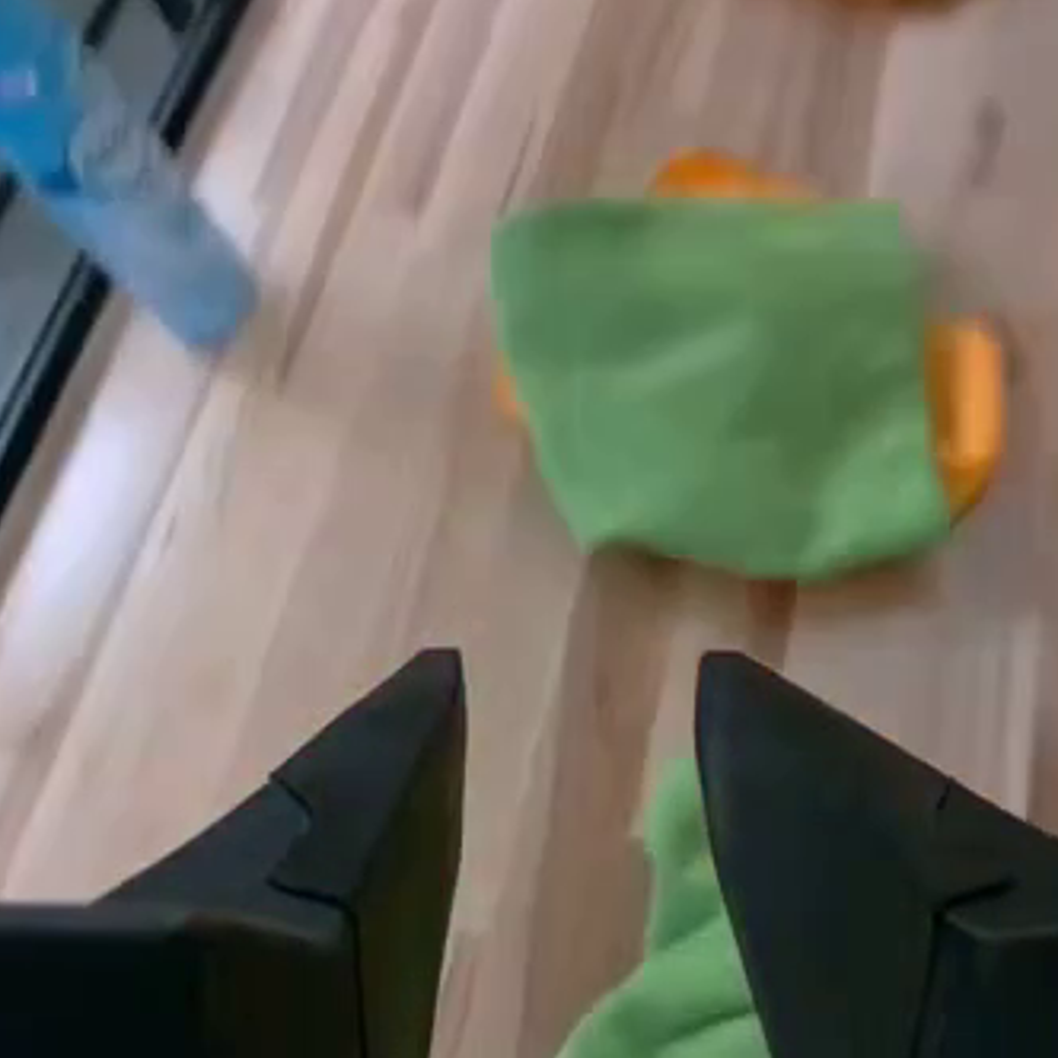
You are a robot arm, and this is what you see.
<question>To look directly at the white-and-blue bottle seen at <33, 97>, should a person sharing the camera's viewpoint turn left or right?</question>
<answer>left</answer>
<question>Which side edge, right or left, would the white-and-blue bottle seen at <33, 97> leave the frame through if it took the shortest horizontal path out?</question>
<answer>left</answer>
